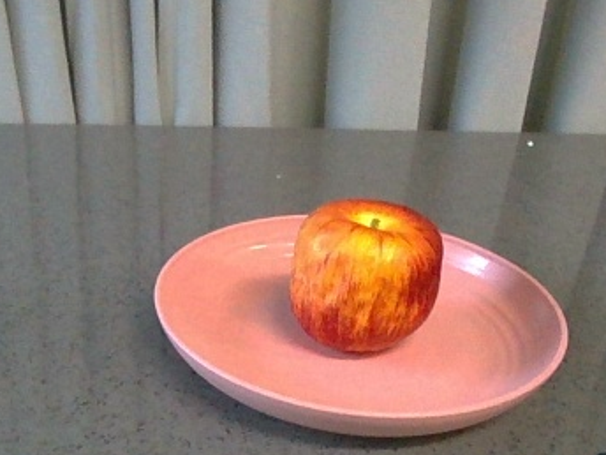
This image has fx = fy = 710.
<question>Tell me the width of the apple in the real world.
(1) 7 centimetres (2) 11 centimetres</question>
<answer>1</answer>
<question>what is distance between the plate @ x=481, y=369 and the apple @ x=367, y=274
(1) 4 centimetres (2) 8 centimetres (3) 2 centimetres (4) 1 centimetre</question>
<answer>2</answer>
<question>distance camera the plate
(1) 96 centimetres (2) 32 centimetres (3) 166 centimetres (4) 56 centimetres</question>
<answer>2</answer>
